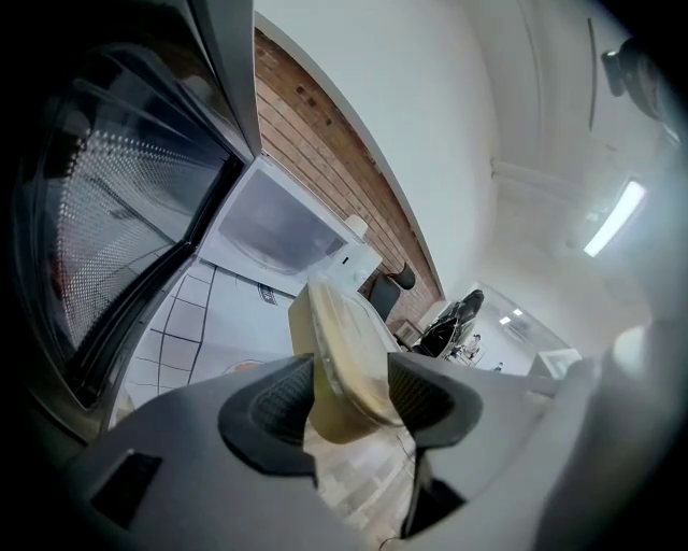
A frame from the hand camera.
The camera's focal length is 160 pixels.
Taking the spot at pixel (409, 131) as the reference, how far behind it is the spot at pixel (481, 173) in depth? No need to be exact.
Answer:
That's about 562mm.
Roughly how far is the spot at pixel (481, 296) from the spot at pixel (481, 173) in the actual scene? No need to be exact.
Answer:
I'd say 1303mm.
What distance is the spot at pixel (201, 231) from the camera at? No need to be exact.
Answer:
207mm, roughly.
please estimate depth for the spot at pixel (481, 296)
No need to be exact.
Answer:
Close to 1466mm.
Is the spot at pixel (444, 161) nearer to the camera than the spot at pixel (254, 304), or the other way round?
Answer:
That would be the spot at pixel (254, 304).
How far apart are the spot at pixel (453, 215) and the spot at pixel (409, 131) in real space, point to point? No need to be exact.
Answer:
Just about 947mm.
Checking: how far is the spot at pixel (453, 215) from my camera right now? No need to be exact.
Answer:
Depth: 1303mm.
